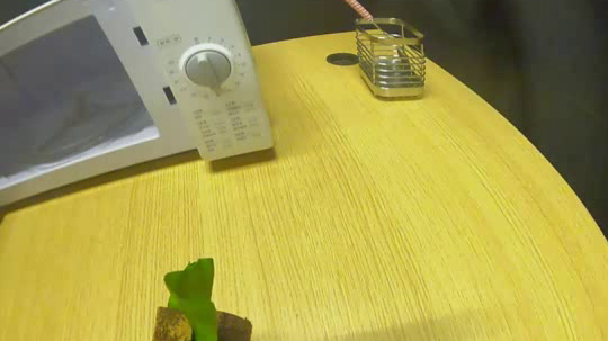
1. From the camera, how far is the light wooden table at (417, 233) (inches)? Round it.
12 in
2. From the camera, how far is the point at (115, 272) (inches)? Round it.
11 in
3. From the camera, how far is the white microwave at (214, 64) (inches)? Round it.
12 in
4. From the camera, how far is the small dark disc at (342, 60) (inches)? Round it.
23 in
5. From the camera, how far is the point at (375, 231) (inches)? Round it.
12 in
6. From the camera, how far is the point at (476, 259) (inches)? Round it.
11 in
